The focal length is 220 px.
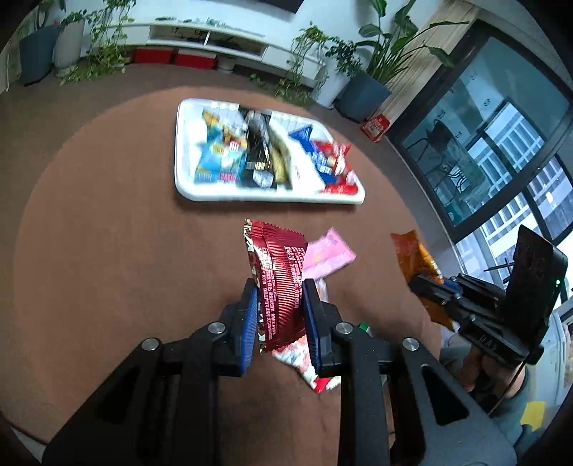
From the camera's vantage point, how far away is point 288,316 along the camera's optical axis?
10.2 centimetres

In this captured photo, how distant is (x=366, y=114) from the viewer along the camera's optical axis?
216.3cm

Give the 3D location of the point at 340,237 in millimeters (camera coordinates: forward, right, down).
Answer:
(302, 87, 12)

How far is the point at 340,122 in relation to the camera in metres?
2.05

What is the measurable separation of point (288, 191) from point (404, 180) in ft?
7.62

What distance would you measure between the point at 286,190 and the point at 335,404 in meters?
0.25

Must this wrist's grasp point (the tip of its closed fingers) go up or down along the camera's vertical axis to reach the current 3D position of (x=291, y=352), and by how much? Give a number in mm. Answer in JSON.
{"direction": "down", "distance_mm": 80}

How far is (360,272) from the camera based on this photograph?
28.3 cm

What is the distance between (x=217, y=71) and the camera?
1.55 metres

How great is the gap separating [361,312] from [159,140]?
0.35m

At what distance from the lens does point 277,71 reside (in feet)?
5.71

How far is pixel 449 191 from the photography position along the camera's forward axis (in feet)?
7.36

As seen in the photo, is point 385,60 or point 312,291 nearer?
point 312,291

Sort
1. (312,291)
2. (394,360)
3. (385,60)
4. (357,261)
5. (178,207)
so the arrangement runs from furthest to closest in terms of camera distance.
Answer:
1. (385,60)
2. (357,261)
3. (178,207)
4. (312,291)
5. (394,360)

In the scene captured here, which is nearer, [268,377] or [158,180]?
[268,377]

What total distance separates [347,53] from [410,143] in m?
1.50

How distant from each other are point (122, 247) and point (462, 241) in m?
2.90

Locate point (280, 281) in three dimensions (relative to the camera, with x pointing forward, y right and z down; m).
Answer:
(0.106, 0.001, 0.025)

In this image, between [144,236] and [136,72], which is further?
[136,72]

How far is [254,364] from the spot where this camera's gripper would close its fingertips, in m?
0.09

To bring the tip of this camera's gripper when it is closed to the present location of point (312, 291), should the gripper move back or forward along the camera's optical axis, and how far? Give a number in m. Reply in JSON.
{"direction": "back", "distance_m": 0.027}

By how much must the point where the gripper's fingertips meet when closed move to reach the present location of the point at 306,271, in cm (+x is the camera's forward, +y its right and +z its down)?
(10.0, 3.0, 1.0)

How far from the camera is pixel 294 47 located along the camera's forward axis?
145.7cm

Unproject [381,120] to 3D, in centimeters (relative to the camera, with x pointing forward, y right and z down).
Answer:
(205.0, 114.4, -119.8)

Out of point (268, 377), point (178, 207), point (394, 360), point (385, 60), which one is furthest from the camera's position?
point (385, 60)

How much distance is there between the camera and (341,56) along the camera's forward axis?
5.266 ft

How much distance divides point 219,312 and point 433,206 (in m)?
2.85
